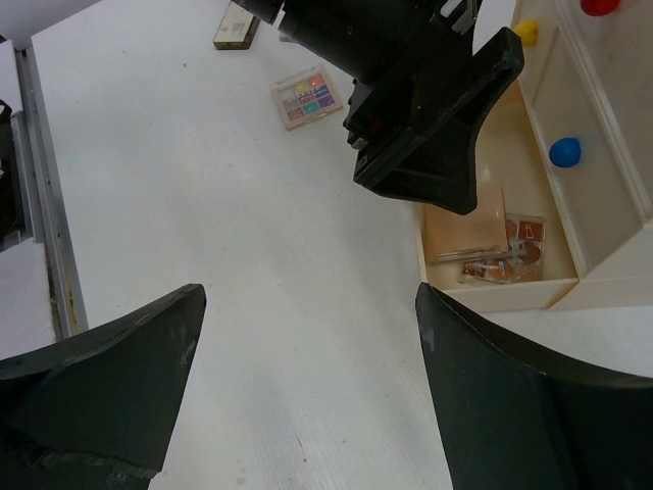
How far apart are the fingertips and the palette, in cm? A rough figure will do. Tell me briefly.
The palette sits 39 centimeters from the gripper's fingertips.
